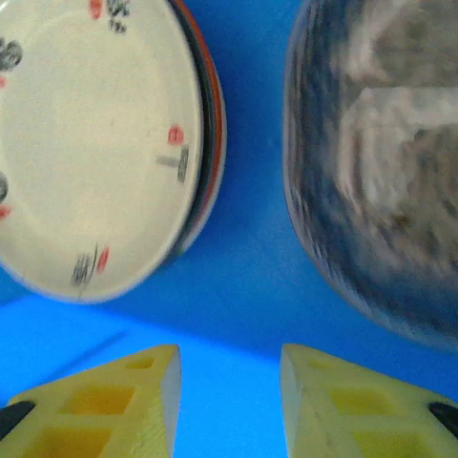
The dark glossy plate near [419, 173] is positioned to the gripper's right.
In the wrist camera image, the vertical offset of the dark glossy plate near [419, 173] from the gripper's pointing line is 3.1 cm up.
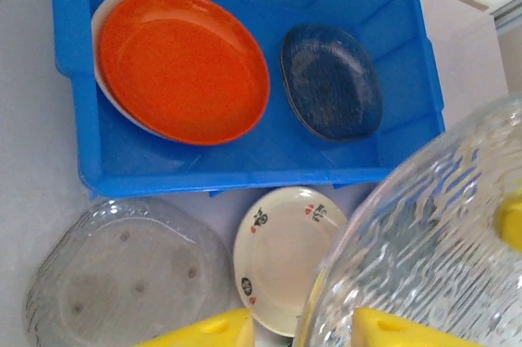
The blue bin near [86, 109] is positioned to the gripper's left.
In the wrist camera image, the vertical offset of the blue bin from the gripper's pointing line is 2.3 cm up.
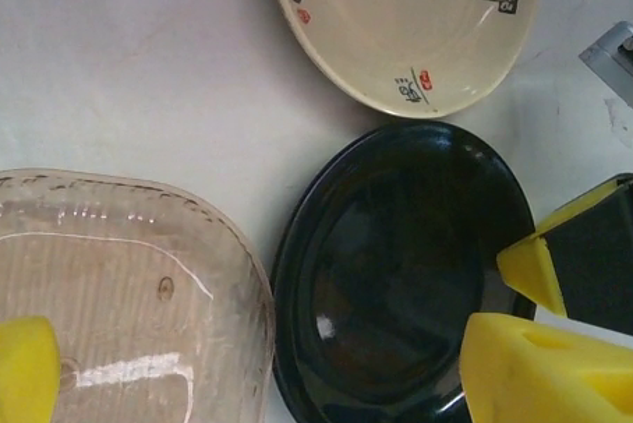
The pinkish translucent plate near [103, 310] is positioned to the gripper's left.
